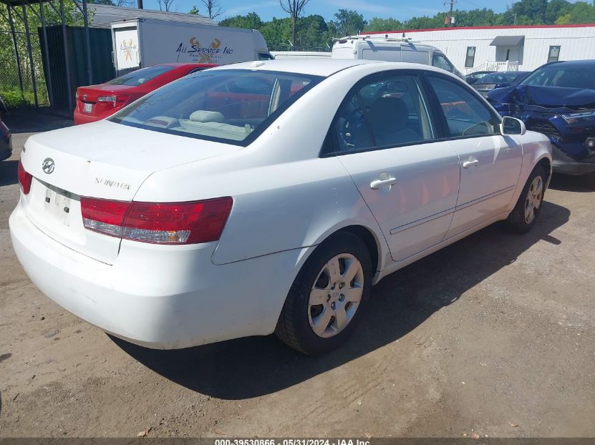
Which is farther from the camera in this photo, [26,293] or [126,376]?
[26,293]

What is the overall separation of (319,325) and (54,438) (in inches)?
56.6

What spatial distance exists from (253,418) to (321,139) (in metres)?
1.51

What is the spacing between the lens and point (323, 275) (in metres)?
2.96

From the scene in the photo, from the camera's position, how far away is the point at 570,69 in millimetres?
8480

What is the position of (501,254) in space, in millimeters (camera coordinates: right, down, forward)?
(1891, 295, 4865)

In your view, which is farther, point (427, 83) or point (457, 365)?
point (427, 83)

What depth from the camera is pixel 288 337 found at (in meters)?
2.89

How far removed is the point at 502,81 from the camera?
814 inches

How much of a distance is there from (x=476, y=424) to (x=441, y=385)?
0.32 m

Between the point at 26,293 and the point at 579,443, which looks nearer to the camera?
the point at 579,443

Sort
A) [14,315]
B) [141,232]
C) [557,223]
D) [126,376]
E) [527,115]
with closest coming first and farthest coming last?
[141,232], [126,376], [14,315], [557,223], [527,115]

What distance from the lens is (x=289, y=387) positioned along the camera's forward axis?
287 centimetres

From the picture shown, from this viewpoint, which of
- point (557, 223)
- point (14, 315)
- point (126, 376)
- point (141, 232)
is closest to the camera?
point (141, 232)

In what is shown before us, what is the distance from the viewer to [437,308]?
149 inches

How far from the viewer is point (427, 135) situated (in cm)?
373

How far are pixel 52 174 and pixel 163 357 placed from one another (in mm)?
1217

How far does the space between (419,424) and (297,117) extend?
1.70m

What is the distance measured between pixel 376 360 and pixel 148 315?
4.79 ft

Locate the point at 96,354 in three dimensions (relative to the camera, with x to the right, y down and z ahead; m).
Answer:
(-1.18, 0.78, 3.08)

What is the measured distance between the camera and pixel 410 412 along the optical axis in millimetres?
2712

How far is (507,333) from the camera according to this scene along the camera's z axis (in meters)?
3.49

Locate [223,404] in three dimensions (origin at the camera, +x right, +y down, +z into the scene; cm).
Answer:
(-38, 94, 271)
